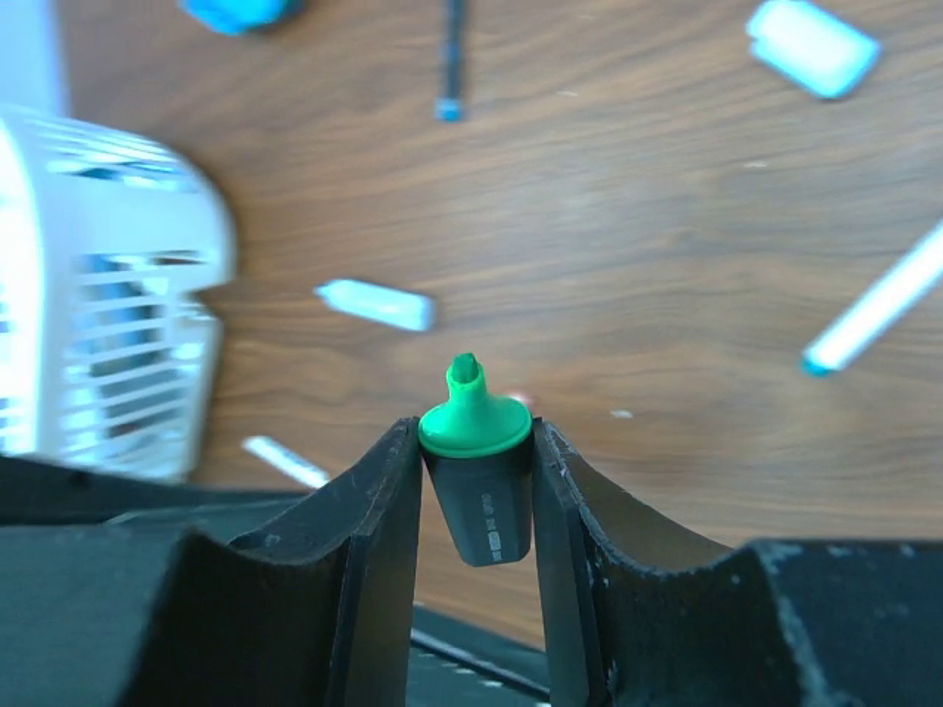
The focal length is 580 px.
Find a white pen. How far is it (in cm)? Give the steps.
Pixel: (911, 279)
Edges: (868, 290), (894, 318)
Size in the image = √((894 - 868)² + (318 - 290)²) = 38 px
Actual size ≈ 1.5 cm
Distance from the camera = focal length · actual size / size in the image = 580 · 1.5 / 38 = 22.9 cm
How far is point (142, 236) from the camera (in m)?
0.417
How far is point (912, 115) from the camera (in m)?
0.228
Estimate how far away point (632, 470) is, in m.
0.319
